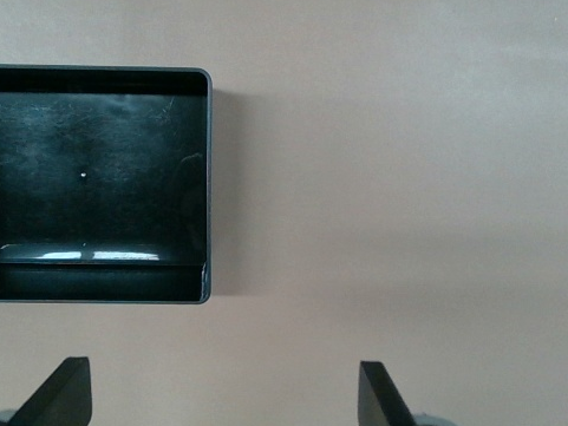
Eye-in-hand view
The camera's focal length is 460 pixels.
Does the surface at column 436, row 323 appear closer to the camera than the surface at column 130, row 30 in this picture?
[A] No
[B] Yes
A
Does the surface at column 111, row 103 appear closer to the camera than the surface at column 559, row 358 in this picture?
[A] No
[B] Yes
B
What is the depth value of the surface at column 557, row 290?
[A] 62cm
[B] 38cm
A
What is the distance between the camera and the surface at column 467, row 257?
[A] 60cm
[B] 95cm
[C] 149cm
A
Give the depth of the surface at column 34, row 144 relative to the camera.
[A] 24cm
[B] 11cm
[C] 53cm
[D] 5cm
C
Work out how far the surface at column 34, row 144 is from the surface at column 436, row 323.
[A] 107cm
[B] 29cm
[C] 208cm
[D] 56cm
D
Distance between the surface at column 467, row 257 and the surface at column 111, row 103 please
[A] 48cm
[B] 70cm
A
